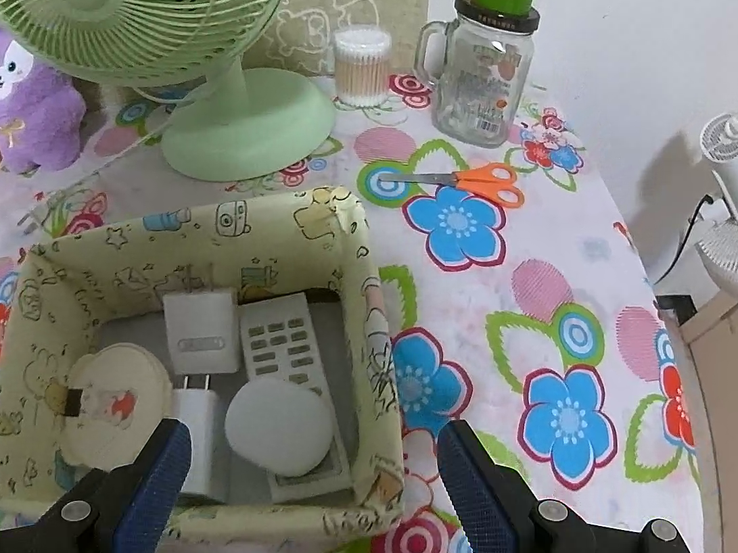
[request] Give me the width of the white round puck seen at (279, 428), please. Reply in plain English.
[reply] The physical width of the white round puck seen at (279, 428) comes out to 5.4 cm.
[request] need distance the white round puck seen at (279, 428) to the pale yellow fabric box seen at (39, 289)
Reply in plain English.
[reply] Measured point to point, the white round puck seen at (279, 428) and the pale yellow fabric box seen at (39, 289) are 16.1 cm apart.
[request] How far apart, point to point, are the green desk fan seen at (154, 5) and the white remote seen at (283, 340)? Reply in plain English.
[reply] Between the green desk fan seen at (154, 5) and the white remote seen at (283, 340), the distance is 20.8 cm.
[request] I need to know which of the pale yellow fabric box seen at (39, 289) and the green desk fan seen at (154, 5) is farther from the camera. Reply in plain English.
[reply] Comparing the green desk fan seen at (154, 5) and the pale yellow fabric box seen at (39, 289), the more distant object is the pale yellow fabric box.
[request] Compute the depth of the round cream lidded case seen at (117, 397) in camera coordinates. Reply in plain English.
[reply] The round cream lidded case seen at (117, 397) appears at a camera distance of 20.5 cm.
